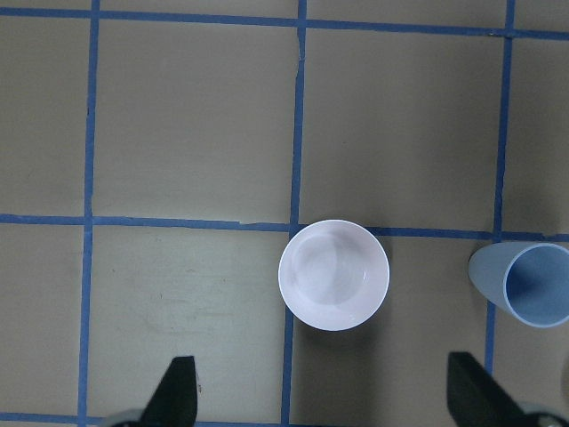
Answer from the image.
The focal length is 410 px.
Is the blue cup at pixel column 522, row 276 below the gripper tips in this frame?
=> No.
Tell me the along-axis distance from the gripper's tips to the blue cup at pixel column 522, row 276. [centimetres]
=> Close to 30.0 centimetres.
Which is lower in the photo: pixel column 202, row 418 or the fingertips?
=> In the photo, pixel column 202, row 418 appears lower than the fingertips.
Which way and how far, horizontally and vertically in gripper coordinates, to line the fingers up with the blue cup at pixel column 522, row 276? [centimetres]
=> You'd move 24.9 centimetres to the right and 4.5 centimetres down.
